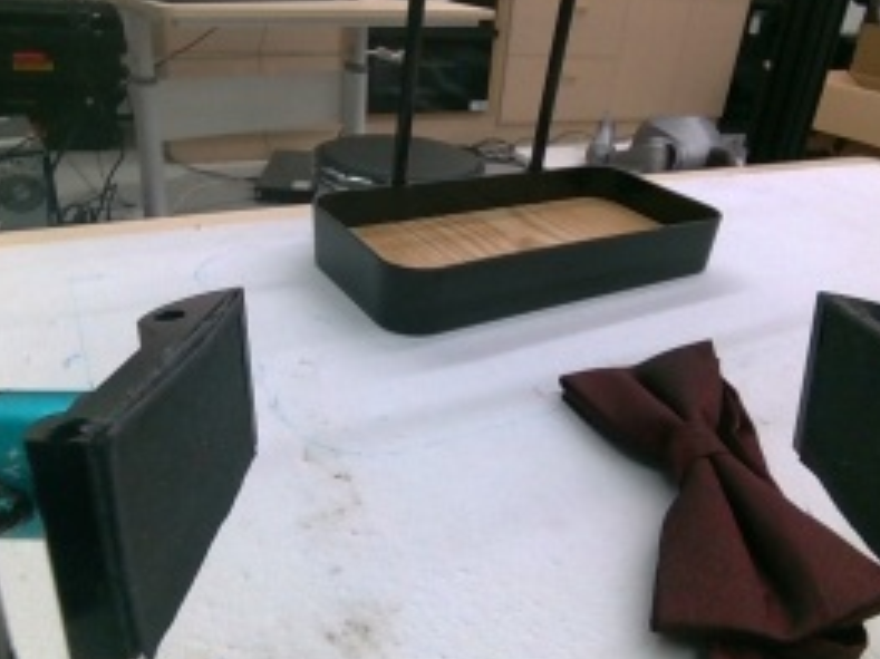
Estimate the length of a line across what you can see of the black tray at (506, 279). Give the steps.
Actual span ~ 19.7 cm
Edges: (323, 269), (716, 225)
Apparent span = sqrt((716 - 323)**2 + (269 - 225)**2) = 395 px
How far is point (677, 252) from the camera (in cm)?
36.4
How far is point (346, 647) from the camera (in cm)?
16.0
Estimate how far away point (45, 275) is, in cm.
30.4
